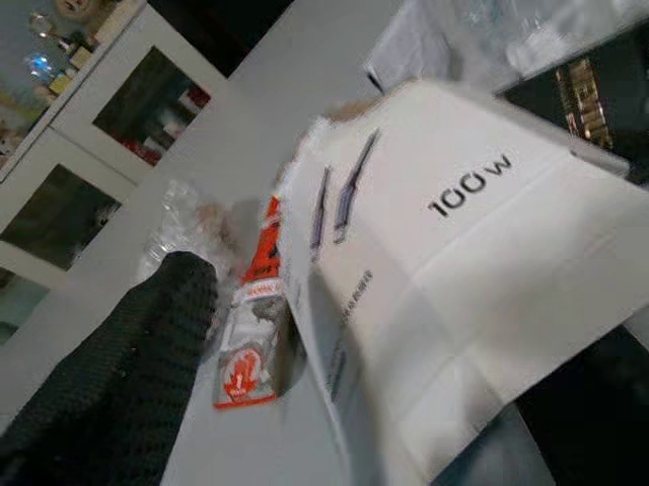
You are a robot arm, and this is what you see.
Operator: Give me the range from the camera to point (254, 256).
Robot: 24.8 cm.
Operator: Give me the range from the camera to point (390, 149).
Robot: 11.4 cm.
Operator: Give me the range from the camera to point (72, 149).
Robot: 96.4 cm.
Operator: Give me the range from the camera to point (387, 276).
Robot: 8.8 cm.
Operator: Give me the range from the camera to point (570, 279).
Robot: 6.8 cm.
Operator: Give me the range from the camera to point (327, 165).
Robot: 14.0 cm.
